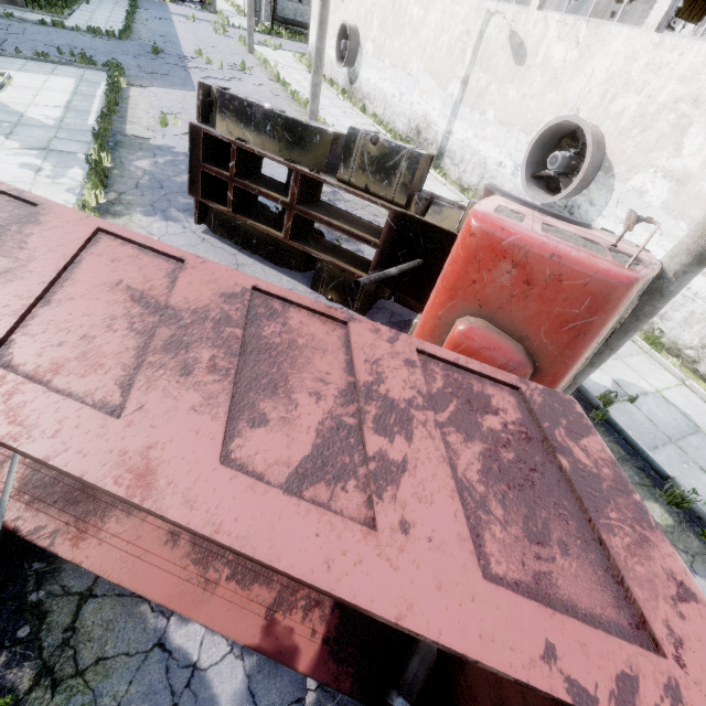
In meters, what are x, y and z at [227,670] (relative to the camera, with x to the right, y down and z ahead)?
(-1.17, 2.96, 3.29)

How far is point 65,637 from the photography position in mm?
3230

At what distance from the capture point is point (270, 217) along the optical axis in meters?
7.87

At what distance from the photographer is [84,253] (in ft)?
7.27

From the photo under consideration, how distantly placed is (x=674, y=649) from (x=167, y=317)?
2617mm

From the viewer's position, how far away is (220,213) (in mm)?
7852

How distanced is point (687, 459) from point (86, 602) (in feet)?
29.9

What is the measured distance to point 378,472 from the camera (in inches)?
60.7

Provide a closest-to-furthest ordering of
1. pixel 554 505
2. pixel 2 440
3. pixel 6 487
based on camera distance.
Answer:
pixel 2 440
pixel 554 505
pixel 6 487

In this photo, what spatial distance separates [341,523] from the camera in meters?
1.36

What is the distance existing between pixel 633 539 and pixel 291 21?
5692 cm

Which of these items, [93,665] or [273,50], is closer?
[93,665]

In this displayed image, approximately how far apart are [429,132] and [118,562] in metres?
18.1

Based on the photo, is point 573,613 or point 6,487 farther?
point 6,487

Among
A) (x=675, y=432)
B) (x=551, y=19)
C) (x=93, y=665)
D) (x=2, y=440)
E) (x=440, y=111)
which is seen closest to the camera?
(x=2, y=440)

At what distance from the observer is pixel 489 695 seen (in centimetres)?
266

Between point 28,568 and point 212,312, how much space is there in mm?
3704

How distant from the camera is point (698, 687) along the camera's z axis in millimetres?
1221

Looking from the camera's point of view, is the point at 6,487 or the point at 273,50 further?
the point at 273,50

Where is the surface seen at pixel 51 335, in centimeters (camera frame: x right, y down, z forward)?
(-148, -8, 174)

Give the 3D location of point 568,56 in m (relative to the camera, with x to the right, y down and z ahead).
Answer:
(6.12, -8.40, 10.02)

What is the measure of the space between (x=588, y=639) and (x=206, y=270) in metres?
2.58

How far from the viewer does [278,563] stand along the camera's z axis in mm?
1229
